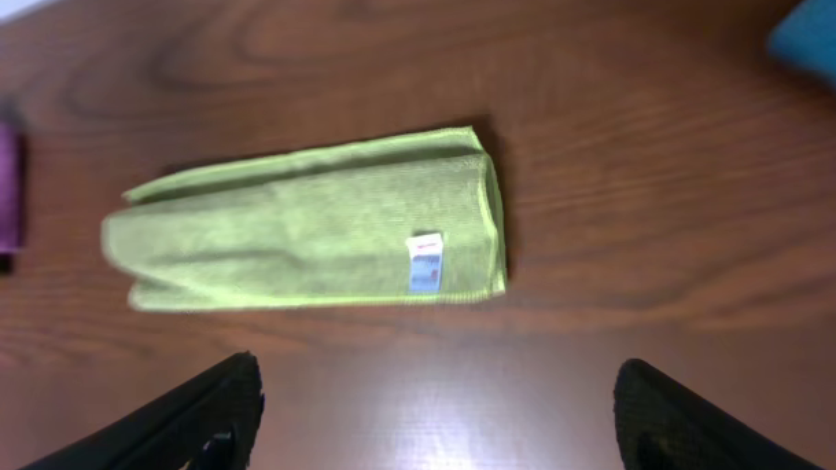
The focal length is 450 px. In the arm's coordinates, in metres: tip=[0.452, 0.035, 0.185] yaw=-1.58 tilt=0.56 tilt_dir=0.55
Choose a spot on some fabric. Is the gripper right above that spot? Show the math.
Fabric: pixel (279, 230)
Going straight down, the gripper lands at: (533, 296)
Gap right in the image: about -0.171 m
Gap up in the image: about 0.041 m
Image right, in the arm's axes = (cos(yaw), sin(yaw)) = (cos(-1.58), sin(-1.58)) = (-0.009, -1.000)
Image up, in the arm's axes = (-sin(yaw), cos(yaw)) = (1.000, -0.009)
Move = gap right * image right + gap up * image up = -0.171 * (-0.009, -1.000) + 0.041 * (1.000, -0.009) = (0.043, 0.171) m
Goal = tip + move = (0.452, 0.035) + (0.043, 0.171) = (0.495, 0.206) m
Length of the move = sqrt(0.043^2 + 0.171^2) = 0.176 m
Lined up (within 0.02 m)? 0.176 >= 0.02, so no
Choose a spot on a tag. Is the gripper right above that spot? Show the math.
Tag: pixel (426, 245)
Going straight down, the gripper lands at: (533, 296)
Gap right in the image: about -0.062 m
Gap up in the image: about 0.031 m
Image right, in the arm's axes = (cos(yaw), sin(yaw)) = (cos(-1.58), sin(-1.58)) = (-0.009, -1.000)
Image up, in the arm's axes = (-sin(yaw), cos(yaw)) = (1.000, -0.009)
Move = gap right * image right + gap up * image up = -0.062 * (-0.009, -1.000) + 0.031 * (1.000, -0.009) = (0.032, 0.062) m
Goal = tip + move = (0.452, 0.035) + (0.032, 0.062) = (0.484, 0.097) m
Length of the move = sqrt(0.032^2 + 0.062^2) = 0.070 m
Lined up (within 0.02 m)? 0.070 >= 0.02, so no
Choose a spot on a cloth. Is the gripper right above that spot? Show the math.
Cloth: pixel (825, 39)
Going straight down, the gripper lands at: (533, 296)
Gap right in the image: about 0.145 m
Gap up in the image: about 0.135 m
Image right, in the arm's axes = (cos(yaw), sin(yaw)) = (cos(-1.58), sin(-1.58)) = (-0.009, -1.000)
Image up, in the arm's axes = (-sin(yaw), cos(yaw)) = (1.000, -0.009)
Move = gap right * image right + gap up * image up = 0.145 * (-0.009, -1.000) + 0.135 * (1.000, -0.009) = (0.134, -0.146) m
Goal = tip + move = (0.452, 0.035) + (0.134, -0.146) = (0.586, -0.111) m
Length of the move = sqrt(0.134^2 + (-0.146)^2) = 0.198 m
Lined up (within 0.02 m)? 0.198 >= 0.02, so no
